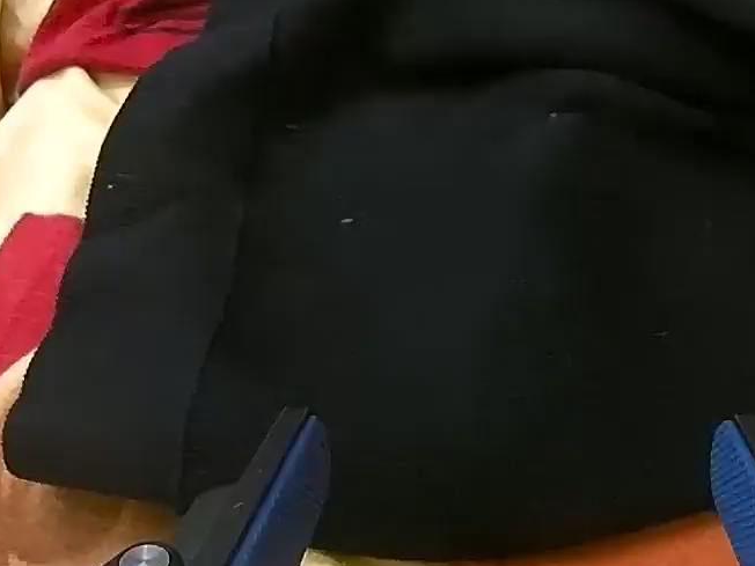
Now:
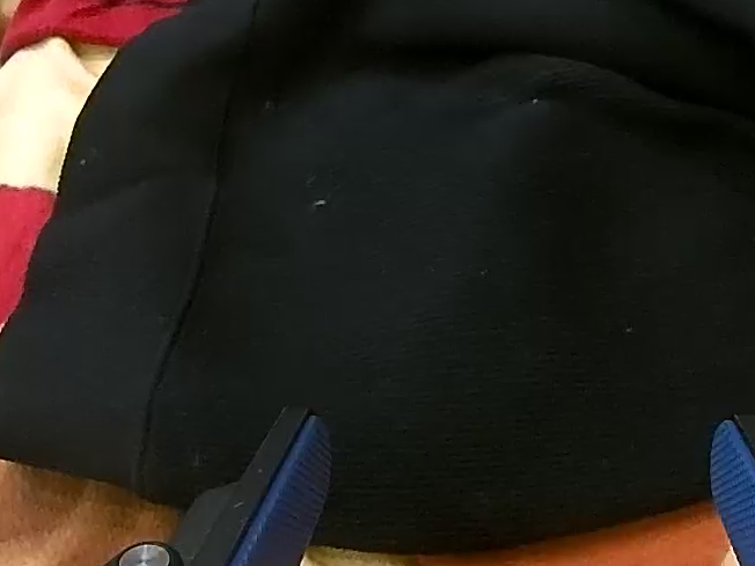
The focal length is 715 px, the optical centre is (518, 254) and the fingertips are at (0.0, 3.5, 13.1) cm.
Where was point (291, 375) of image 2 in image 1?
[331, 390]
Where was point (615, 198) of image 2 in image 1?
[640, 207]
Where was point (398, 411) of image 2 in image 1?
[436, 422]
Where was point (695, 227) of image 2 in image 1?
[719, 232]
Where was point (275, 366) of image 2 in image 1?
[313, 381]
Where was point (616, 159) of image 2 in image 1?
[639, 168]
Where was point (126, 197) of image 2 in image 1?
[155, 219]
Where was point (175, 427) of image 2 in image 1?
[214, 444]
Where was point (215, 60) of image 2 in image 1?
[238, 84]
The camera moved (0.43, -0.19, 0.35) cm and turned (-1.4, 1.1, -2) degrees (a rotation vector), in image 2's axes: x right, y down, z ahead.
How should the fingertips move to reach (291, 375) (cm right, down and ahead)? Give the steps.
Same point in image 1: (331, 390)
Lens distortion: too large to triangulate
Depth by eye ≈ 15.6 cm
Right of the camera ≈ -5.2 cm
Down from the camera ≈ 2.8 cm
Offset = (right, down, depth) − fingertips = (-5.2, 2.8, 15.6) − (0.0, 3.5, 13.1) = (-5.2, -0.7, 2.5) cm
If I closed now, would that point be between the fingertips? no
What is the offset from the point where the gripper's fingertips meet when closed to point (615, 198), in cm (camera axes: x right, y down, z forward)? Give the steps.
Same point in image 1: (640, 207)
Lens distortion: small
With the camera's turn undone = (640, 207) rotated by (1.4, -1.1, 2) degrees = (628, 194)
Parallax in x = 628 − 615 = 13 px
Pixels from centre = 628 − 518 = 110 px
Depth = (focal length × move right − pixels from centre × move ahead) / parallax = (715 × 0.43 − 110 × 0.35) / 13 = (307.45 − 38.5) / 13 = 268.95 / 13 = 20.7 cm
Right of the camera = (x − centre x) × depth / focal length = (615 − 518) × 20.7 / 715 = 2.8 cm
Down from the camera = (y − centre y) × depth / focal length = (198 − 254) × 20.7 / 715 = -1.6 cm
Offset = (right, down, depth) − fingertips = (2.8, -1.6, 20.7) − (0.0, 3.5, 13.1) = (2.8, -5.1, 7.6) cm
If I closed now, would that point be between the fingertips? no
